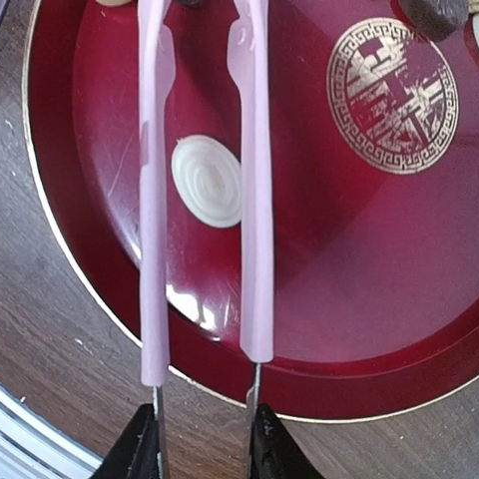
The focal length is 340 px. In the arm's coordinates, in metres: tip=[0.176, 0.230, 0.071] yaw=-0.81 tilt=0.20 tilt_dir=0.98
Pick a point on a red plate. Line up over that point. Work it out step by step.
Red plate: at (395, 263)
Where the gripper would land: (210, 329)
Offset right in the image ≈ 0.088 m
Offset up in the image ≈ 0.028 m
Image right, in the arm's axes = (cos(yaw), sin(yaw)) = (cos(-0.81), sin(-0.81)) = (0.689, -0.724)
Image up, in the arm's axes = (-sin(yaw), cos(yaw)) = (0.724, 0.689)
Move = offset right × image right + offset up × image up = 0.088 × (0.689, -0.724) + 0.028 × (0.724, 0.689) = (0.081, -0.044) m
New position = tip + move = (0.176, 0.230) + (0.081, -0.044) = (0.257, 0.186) m
Distance to move = √(0.081² + (-0.044)²) = 0.092 m
Already lined up (within 0.02 m)? 0.092 ≥ 0.02, so no
